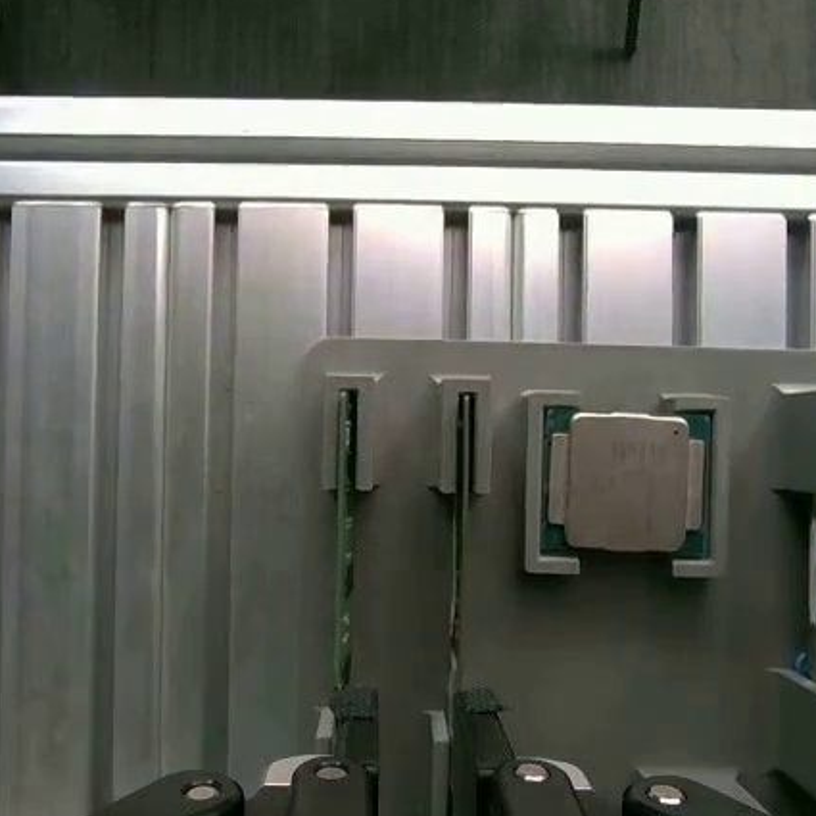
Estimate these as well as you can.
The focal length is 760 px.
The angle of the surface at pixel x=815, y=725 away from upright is 2 degrees.
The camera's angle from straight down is 4 degrees.
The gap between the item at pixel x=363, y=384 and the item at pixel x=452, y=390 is 1.8 centimetres.
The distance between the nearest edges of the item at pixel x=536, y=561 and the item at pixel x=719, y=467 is 3.0 centimetres.
